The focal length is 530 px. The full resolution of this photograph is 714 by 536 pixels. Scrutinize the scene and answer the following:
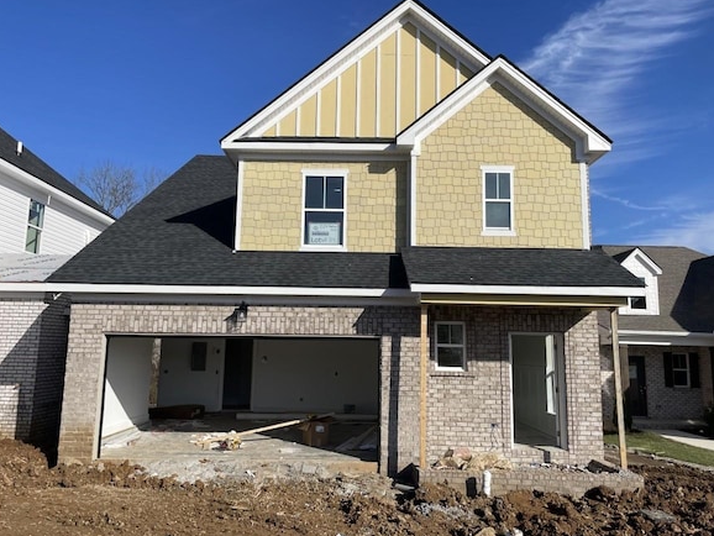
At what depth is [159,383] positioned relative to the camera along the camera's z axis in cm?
1623

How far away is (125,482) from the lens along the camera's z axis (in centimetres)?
889

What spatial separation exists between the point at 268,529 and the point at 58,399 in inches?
325

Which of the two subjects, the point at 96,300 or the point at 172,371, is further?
the point at 172,371

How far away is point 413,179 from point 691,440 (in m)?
11.4

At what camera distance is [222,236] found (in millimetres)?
11953

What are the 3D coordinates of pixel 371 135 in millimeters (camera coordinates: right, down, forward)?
(318, -2984, 11911)

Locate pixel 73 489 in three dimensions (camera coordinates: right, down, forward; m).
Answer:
(-4.56, 3.56, 8.51)

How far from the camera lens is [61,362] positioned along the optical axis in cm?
1272

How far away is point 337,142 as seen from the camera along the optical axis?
11.4m

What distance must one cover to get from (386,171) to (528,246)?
340 cm

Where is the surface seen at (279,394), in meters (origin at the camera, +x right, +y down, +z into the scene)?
(-2.32, 3.80, 15.94)

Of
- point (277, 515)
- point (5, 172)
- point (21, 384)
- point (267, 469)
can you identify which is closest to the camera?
point (277, 515)

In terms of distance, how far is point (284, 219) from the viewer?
11.5 metres

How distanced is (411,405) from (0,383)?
9036mm

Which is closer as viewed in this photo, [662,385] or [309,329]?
[309,329]

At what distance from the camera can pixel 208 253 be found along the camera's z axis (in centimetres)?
1116

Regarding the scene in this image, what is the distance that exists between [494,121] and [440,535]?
8142 mm

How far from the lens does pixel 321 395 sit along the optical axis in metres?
16.0

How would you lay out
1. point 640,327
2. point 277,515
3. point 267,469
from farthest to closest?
point 640,327 → point 267,469 → point 277,515

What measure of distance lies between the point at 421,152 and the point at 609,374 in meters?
10.8

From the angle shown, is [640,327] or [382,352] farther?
[640,327]

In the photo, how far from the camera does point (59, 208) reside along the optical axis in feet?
58.1
